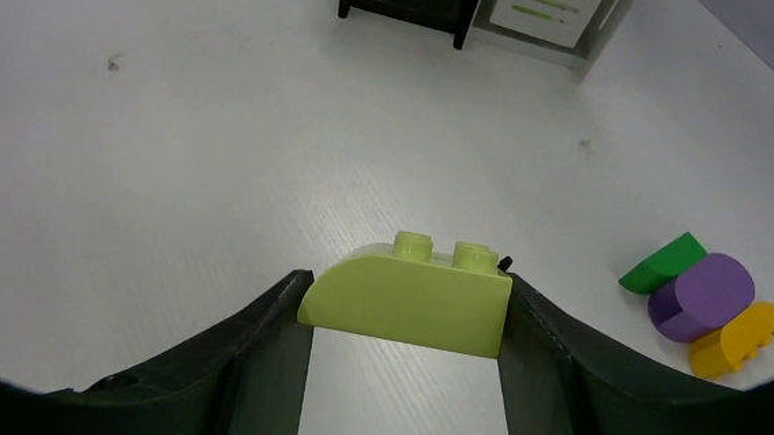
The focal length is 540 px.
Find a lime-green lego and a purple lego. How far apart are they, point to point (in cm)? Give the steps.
Lime-green lego: at (404, 292), depth ≈ 12.5 cm
Purple lego: at (695, 304), depth ≈ 32.3 cm
Difference in the image plane ≈ 18.2 cm
Depth difference = 32.3 − 12.5 = 19.8 cm
Straight-line distance = √(difference in the image plane² + depth difference²) = √(18.2² + 19.8²) = 26.9 cm
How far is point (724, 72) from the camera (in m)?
0.502
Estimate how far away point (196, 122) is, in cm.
36.7
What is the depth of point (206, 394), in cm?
7.1
